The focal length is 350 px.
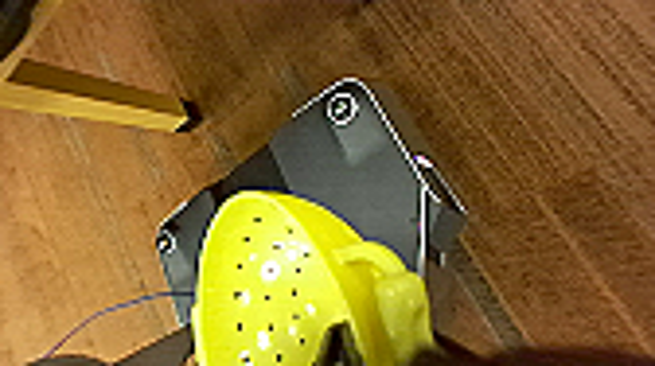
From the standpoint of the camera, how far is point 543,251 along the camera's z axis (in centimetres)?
72.9

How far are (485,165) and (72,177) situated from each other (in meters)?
1.58

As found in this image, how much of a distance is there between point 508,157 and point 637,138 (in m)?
0.22

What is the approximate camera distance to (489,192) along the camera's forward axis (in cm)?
76.9

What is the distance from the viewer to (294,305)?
0.17m

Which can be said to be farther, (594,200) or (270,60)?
(270,60)

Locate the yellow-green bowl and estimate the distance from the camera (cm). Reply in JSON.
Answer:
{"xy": [278, 282], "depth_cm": 17.5}

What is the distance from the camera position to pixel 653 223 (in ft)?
2.14

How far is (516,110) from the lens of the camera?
2.430 feet

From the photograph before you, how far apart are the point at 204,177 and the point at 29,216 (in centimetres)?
114.4

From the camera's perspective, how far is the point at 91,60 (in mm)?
1361

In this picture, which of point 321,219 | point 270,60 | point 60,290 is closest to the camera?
point 321,219

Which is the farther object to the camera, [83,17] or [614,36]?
[83,17]

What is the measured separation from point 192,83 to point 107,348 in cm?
116.9

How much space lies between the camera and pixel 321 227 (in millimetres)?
148

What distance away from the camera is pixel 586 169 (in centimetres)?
69.2

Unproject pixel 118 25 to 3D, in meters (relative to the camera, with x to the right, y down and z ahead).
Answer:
(-0.759, -0.577, 1.282)

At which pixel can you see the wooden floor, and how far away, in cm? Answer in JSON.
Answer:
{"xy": [547, 126], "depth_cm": 71.8}

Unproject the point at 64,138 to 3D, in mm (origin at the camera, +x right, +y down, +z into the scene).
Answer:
(-1110, -189, 1486)
